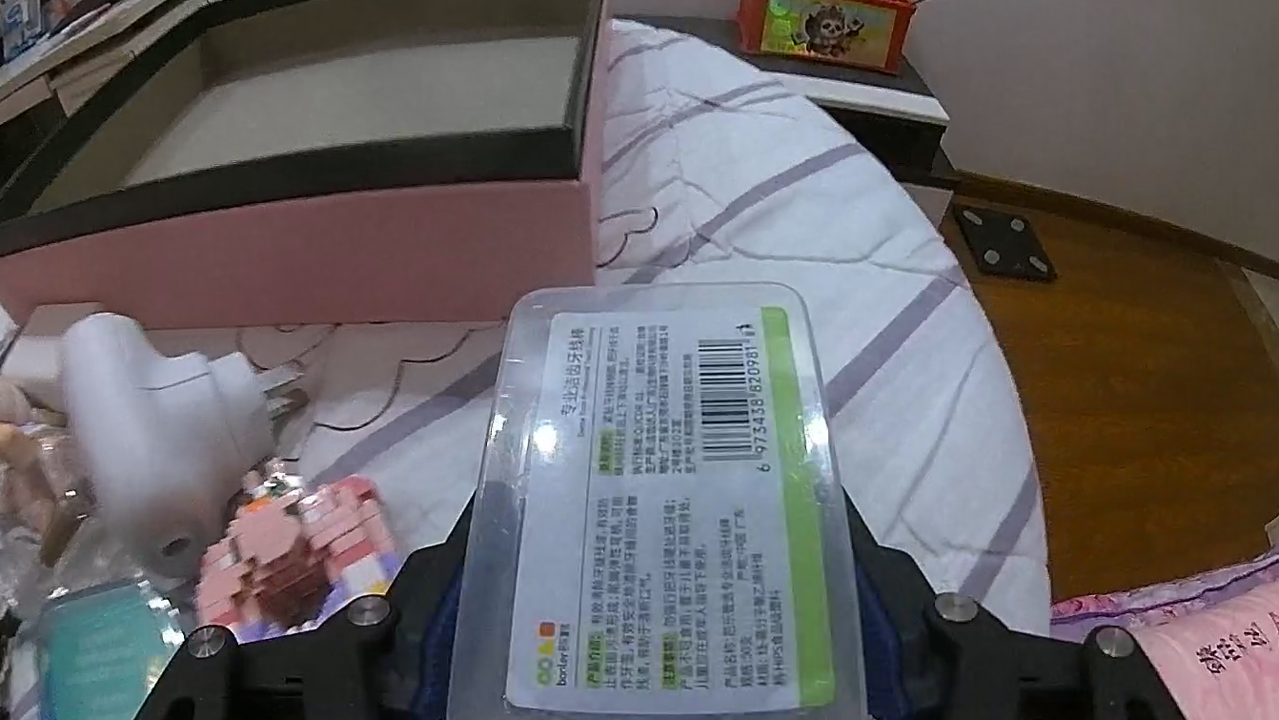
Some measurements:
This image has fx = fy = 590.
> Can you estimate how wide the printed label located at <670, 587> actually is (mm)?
48 millimetres
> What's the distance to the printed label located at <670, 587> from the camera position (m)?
0.084 metres
